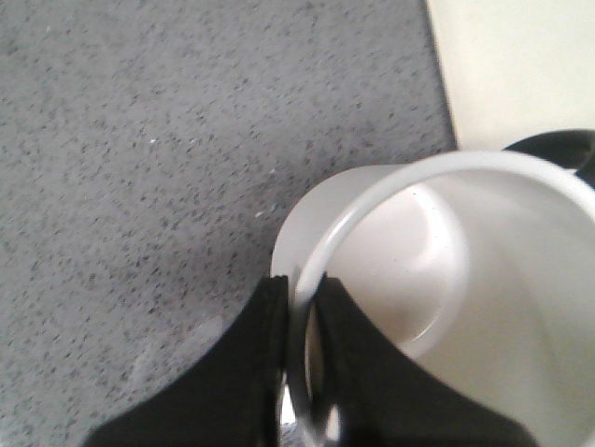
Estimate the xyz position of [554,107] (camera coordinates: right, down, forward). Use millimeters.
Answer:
(152, -69, 270)

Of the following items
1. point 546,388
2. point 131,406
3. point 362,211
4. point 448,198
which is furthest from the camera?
point 131,406

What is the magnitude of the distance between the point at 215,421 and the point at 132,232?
9.08 inches

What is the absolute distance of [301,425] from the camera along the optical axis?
0.11m

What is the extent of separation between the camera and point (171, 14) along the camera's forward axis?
293 mm

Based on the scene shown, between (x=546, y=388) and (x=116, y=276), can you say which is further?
(x=116, y=276)

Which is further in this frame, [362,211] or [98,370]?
[98,370]

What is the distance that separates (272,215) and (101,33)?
0.16 meters

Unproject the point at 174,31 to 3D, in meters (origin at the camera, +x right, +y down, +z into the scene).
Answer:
(-0.079, -0.124, 0.291)

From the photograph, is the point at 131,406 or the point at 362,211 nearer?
the point at 362,211

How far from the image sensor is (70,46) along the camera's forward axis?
294 mm

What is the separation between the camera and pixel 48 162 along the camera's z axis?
283mm

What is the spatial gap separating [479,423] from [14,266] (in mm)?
286

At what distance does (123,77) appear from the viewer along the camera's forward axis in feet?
0.95

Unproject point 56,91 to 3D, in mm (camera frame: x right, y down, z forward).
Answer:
(-153, -84, 290)

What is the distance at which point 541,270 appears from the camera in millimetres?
154

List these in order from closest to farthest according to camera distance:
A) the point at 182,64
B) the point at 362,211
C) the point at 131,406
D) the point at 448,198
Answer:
the point at 362,211 → the point at 448,198 → the point at 131,406 → the point at 182,64

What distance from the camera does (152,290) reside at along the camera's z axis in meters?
0.27

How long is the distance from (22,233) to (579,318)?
286mm

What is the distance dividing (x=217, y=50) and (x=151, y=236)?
0.404 ft

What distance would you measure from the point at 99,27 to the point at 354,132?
0.18m

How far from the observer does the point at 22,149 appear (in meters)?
0.28

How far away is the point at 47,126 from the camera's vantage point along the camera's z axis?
0.29 metres
